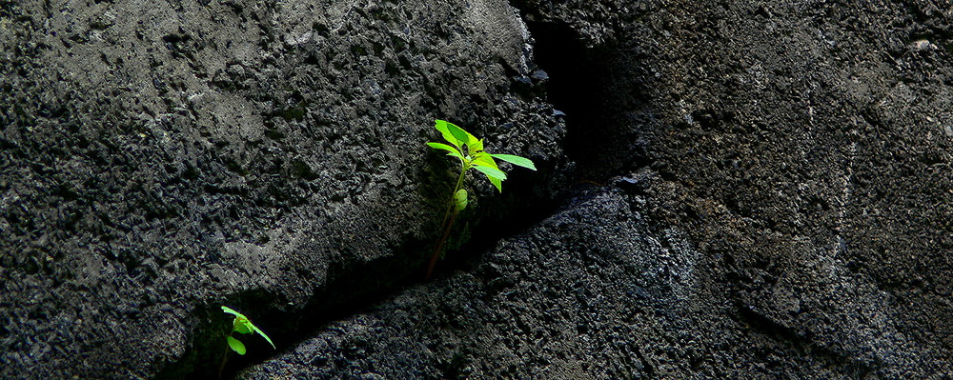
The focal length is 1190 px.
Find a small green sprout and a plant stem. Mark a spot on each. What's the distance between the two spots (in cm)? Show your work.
Small green sprout: pixel (467, 162), depth: about 59.3 cm
Plant stem: pixel (447, 221), depth: about 62.1 cm
Difference in the image plane: about 3.2 cm
Depth difference = 62.1 - 59.3 = 2.8 cm
Straight-line distance = sqrt(difference in the image plane^2 + depth difference^2) = sqrt(3.2^2 + 2.8^2) = 4.3 cm
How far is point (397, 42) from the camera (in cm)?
62.3
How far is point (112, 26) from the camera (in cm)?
56.9
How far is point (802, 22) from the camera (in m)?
0.71
